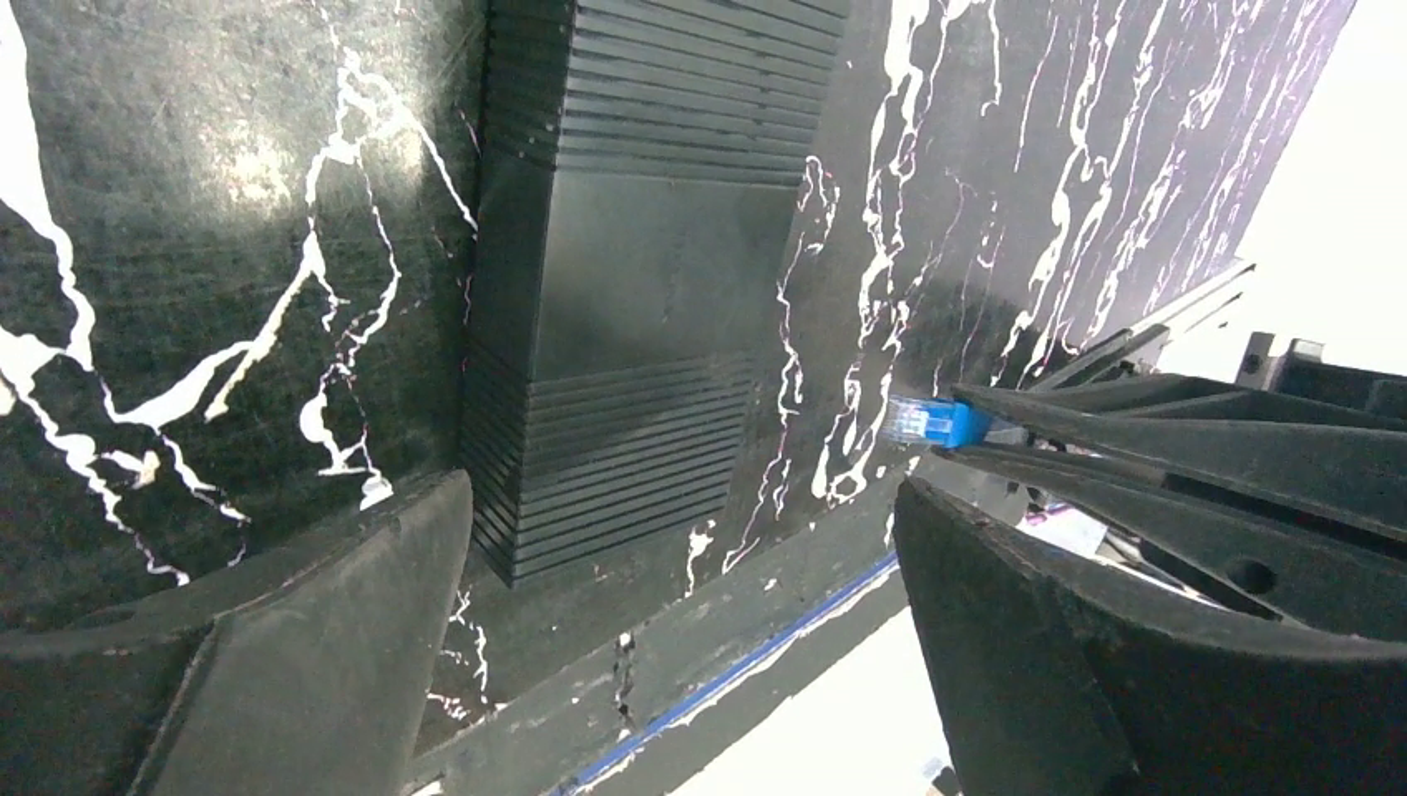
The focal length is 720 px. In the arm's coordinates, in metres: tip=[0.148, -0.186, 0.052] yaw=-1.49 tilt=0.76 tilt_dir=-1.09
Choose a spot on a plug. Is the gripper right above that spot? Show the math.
Plug: at (926, 423)
Spot straight below the gripper: (623, 446)
Offset right in the picture ~ 0.081 m
Offset up in the picture ~ -0.017 m (as if seen from straight overhead; perspective puts the point's pixel above the landing spot)
Picture right, in the arm's axes = (cos(yaw), sin(yaw)) = (cos(-1.49), sin(-1.49)) = (0.081, -0.997)
Picture up, in the arm's axes = (-sin(yaw), cos(yaw)) = (0.997, 0.081)
Move = offset right * picture right + offset up * picture up = 0.081 * (0.081, -0.997) + (-0.017) * (0.997, 0.081) = (-0.010, -0.082) m
Goal = tip + move = (0.148, -0.186) + (-0.010, -0.082) = (0.138, -0.268) m
Distance to move = sqrt((-0.010)**2 + (-0.082)**2) = 0.083 m
Lined up (within 0.02 m)? 0.083 >= 0.02, so no
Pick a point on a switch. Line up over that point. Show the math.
Switch: at (631, 332)
Spot straight below the gripper: (623, 446)
Offset right in the picture ~ 0.004 m
Offset up in the picture ~ 0.028 m
Picture right, in the arm's axes = (cos(yaw), sin(yaw)) = (cos(-1.49), sin(-1.49)) = (0.081, -0.997)
Picture up, in the arm's axes = (-sin(yaw), cos(yaw)) = (0.997, 0.081)
Move = offset right * picture right + offset up * picture up = 0.004 * (0.081, -0.997) + 0.028 * (0.997, 0.081) = (0.028, -0.002) m
Goal = tip + move = (0.148, -0.186) + (0.028, -0.002) = (0.176, -0.188) m
Distance to move = sqrt(0.028**2 + (-0.002)**2) = 0.028 m
Lined up to begin with (within 0.02 m)? 0.028 >= 0.02, so no
